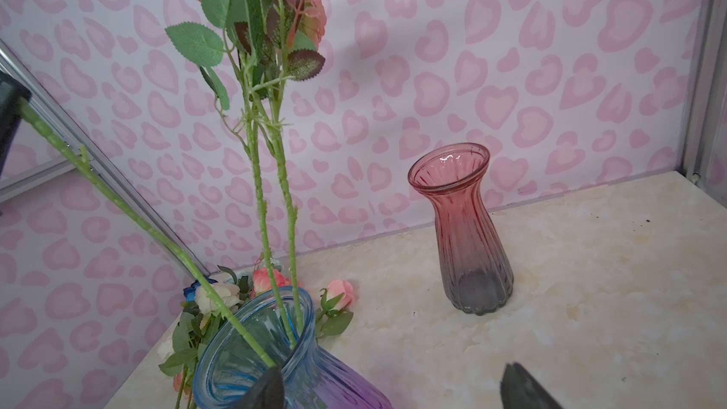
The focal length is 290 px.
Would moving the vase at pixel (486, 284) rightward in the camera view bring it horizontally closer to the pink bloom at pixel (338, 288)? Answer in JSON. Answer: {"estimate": "no"}
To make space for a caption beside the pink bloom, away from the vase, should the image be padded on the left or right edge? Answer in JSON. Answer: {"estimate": "left"}
